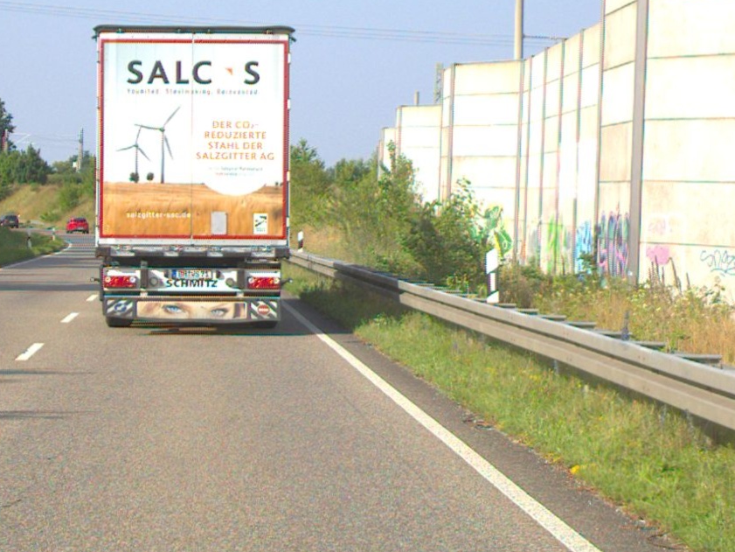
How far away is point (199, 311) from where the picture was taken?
1763 inches

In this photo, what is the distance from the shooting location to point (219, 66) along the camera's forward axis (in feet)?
126

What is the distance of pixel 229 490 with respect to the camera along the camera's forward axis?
1744 cm

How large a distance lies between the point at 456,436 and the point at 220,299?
16444 mm

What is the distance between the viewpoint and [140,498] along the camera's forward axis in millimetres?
17039

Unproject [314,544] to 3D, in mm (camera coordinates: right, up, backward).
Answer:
(-261, -1297, -14571)

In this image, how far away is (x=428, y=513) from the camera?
53.2ft

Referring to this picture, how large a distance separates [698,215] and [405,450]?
28.7 meters

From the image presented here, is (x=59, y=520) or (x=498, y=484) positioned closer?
(x=59, y=520)

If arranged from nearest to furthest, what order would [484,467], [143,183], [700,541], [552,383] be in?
1. [700,541]
2. [484,467]
3. [552,383]
4. [143,183]

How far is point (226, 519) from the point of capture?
15839 millimetres

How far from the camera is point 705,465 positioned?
1852 centimetres

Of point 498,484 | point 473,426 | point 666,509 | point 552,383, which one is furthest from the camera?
point 552,383

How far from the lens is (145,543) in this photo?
14504 mm

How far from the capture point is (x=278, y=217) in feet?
126

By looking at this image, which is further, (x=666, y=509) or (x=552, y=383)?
(x=552, y=383)

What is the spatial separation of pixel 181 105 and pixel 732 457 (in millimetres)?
20327

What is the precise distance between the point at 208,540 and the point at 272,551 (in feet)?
1.86

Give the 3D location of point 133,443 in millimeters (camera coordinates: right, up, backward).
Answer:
(-1643, -1172, -21013)

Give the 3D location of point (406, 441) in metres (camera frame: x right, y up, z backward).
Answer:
(0.28, -1.18, -21.58)

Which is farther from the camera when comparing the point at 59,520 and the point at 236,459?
the point at 236,459

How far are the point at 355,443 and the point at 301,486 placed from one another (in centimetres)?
335

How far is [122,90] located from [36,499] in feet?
71.2
